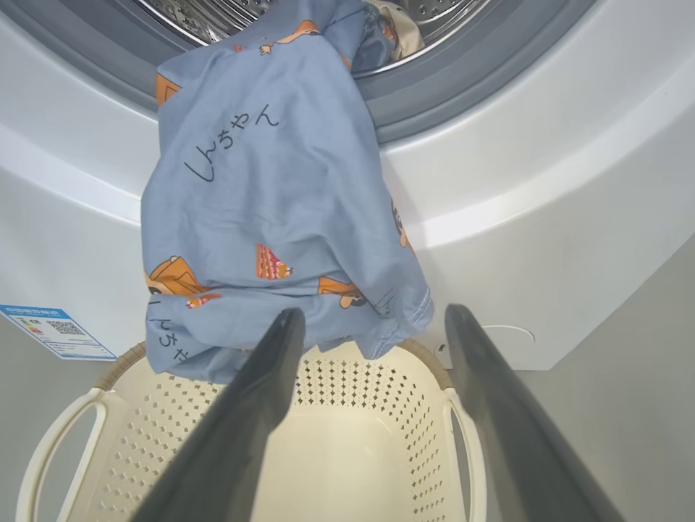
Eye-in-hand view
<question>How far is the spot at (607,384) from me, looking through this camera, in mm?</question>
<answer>The spot at (607,384) sits about 394 millimeters away.</answer>
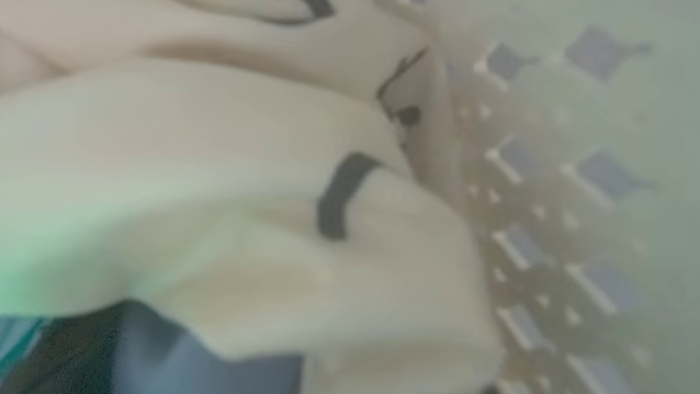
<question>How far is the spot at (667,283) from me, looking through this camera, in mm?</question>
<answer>The spot at (667,283) sits about 148 millimeters away.</answer>
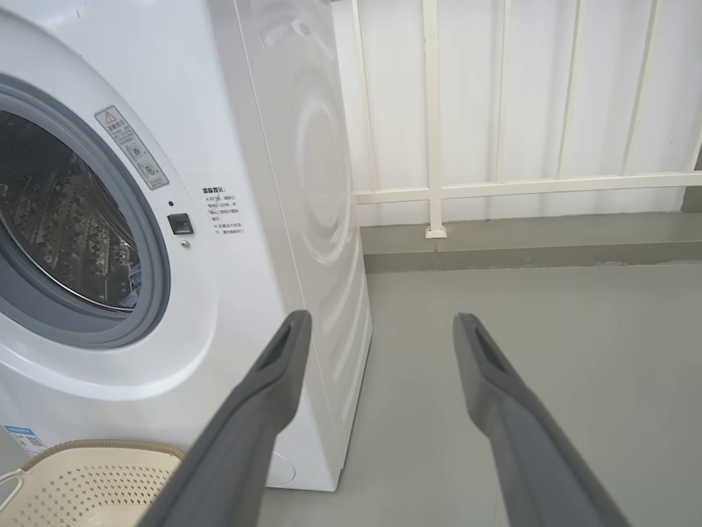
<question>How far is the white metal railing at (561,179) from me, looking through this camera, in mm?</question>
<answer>The white metal railing at (561,179) sits about 965 millimeters away.</answer>
